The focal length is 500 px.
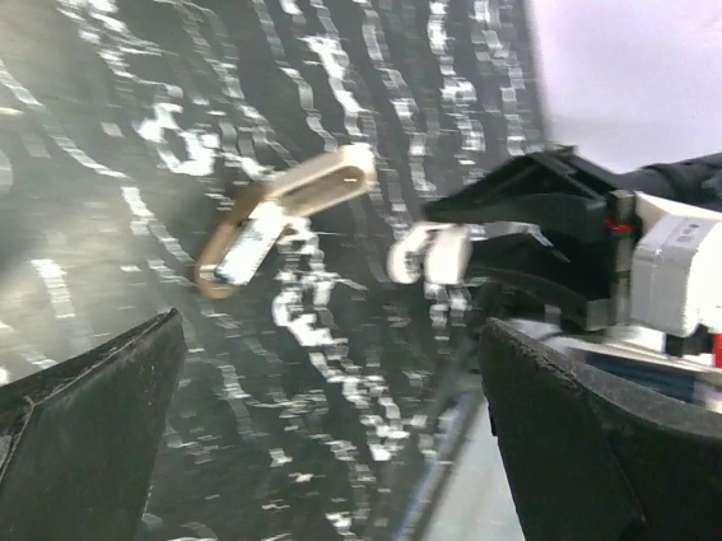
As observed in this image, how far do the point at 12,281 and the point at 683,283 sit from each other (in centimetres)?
26.9

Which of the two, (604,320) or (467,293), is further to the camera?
(467,293)

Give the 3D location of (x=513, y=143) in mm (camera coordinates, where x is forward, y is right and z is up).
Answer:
(623, 187, 157)

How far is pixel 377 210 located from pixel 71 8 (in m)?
0.243

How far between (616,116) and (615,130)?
0.072ft

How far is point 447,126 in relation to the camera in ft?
1.560

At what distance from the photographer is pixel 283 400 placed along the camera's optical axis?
12.72 inches

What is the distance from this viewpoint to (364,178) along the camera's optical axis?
0.836 feet

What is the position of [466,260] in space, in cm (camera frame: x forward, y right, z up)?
(33.0, 6.9, 0.7)

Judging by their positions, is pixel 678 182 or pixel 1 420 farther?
pixel 678 182

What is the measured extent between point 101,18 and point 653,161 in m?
0.745

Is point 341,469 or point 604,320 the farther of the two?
point 341,469

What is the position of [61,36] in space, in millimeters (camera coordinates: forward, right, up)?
(193, -121, 95)

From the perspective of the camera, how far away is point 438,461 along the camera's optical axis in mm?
529

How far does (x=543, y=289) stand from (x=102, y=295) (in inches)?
9.65

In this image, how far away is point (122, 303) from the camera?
22.6cm

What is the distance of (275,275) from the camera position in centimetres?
30.7

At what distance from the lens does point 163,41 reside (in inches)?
9.06

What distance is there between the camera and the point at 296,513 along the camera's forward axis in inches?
13.55

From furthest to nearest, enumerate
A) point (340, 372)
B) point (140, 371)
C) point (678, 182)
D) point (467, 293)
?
1. point (467, 293)
2. point (340, 372)
3. point (678, 182)
4. point (140, 371)

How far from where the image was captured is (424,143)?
441 mm

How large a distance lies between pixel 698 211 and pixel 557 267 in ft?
0.295

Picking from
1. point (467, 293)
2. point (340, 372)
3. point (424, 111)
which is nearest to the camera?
point (340, 372)
